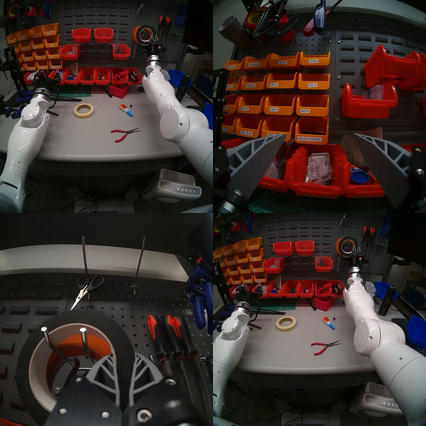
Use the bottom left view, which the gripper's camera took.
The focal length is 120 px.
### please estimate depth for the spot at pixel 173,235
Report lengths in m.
It's about 0.438 m away.

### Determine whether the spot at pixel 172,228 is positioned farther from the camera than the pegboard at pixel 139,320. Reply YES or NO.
YES.

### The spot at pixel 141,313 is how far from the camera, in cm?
Roughly 31.0 cm from the viewpoint.

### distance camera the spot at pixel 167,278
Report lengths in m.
Roughly 0.603 m from the viewpoint.

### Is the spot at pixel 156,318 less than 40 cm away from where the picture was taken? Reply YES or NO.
YES.

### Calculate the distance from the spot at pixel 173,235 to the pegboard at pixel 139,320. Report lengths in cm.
Approximately 41.8 cm.

